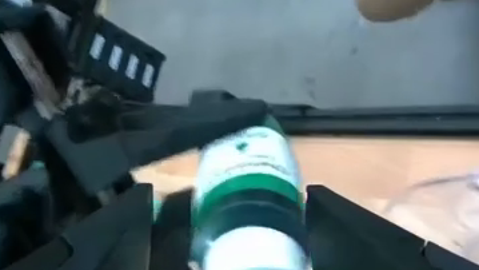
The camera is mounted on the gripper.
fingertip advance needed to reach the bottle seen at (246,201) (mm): 8
